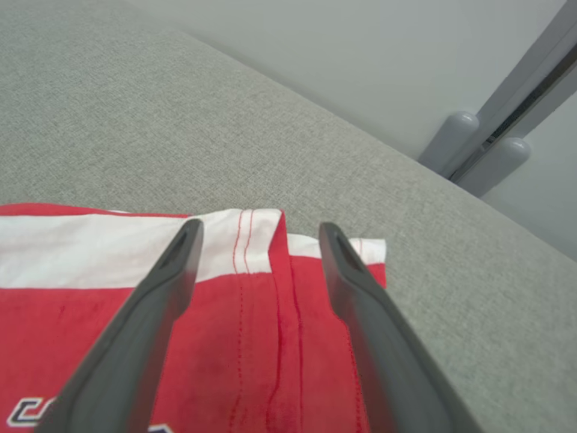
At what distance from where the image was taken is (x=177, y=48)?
9.58 inches

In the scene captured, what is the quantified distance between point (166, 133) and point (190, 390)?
0.485ft

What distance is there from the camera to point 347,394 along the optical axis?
114 mm

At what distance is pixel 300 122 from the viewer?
215 mm

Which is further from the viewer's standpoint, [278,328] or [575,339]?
[575,339]

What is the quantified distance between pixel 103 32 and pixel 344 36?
0.33m

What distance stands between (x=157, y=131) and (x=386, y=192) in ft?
0.49

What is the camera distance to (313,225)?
16.4 cm

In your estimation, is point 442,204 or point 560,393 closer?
point 560,393

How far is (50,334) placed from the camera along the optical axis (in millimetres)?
106

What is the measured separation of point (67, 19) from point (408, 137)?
0.47 meters

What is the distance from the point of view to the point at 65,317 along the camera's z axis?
11.0cm

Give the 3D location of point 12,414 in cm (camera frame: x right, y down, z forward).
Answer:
(-9.2, 6.7, 8.7)

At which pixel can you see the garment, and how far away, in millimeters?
[0, 337], 100 millimeters

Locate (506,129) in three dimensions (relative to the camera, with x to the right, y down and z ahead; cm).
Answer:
(28.2, -11.3, 39.8)

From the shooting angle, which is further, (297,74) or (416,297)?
(297,74)

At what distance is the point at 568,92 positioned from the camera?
33.3cm

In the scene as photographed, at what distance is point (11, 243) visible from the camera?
108mm
